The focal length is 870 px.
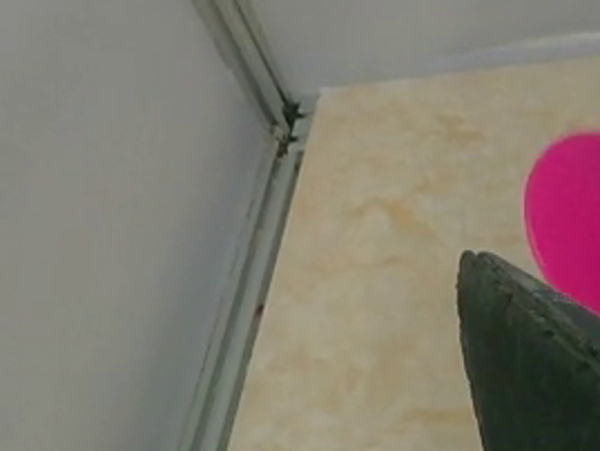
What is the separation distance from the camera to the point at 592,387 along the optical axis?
10.0 centimetres

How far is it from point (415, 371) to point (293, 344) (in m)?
0.096

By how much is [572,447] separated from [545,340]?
0.013 meters

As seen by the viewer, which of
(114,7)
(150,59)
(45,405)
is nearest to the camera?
(45,405)

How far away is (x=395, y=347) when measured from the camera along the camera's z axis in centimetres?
62.9

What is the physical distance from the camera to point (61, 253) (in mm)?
565

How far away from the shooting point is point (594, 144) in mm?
301

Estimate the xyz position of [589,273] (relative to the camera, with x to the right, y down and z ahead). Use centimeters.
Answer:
(8.8, 1.4, 28.0)

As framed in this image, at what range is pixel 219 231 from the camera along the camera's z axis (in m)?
0.762

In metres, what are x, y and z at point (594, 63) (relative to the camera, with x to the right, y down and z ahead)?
(0.238, -0.133, 0.729)

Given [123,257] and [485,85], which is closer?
[123,257]

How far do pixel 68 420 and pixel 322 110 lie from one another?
0.376 metres

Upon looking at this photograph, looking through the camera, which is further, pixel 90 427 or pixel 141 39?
pixel 141 39

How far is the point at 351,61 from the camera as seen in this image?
0.816m

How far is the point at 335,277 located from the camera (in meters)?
0.684

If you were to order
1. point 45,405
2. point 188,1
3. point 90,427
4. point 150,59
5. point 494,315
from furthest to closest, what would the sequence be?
point 188,1
point 150,59
point 90,427
point 45,405
point 494,315

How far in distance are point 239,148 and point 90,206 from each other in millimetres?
235

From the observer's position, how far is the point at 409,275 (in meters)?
0.662

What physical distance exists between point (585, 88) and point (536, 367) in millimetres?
646

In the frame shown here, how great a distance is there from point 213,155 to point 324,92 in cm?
13.4

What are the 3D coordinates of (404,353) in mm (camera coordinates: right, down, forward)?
(71, 88, 622)

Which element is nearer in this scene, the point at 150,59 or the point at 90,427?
the point at 90,427

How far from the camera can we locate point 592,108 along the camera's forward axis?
0.702 meters
